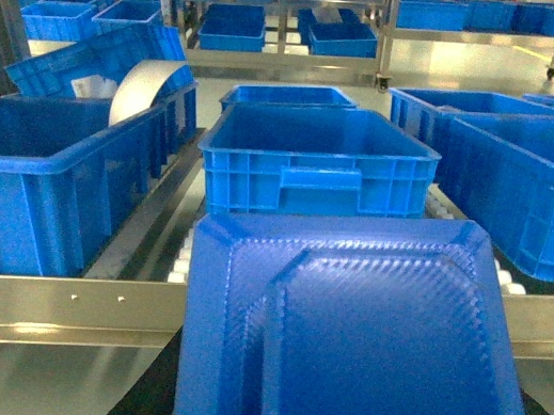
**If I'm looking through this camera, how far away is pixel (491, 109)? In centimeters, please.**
Approximately 134.1 centimetres.

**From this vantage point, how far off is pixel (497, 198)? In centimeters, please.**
Pixel (497, 198) sits about 68.0 centimetres away.

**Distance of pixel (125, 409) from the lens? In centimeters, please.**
Estimated at 6.8 centimetres.

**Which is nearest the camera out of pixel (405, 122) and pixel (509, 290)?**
That would be pixel (509, 290).

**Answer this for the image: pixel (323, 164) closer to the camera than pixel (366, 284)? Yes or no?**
no

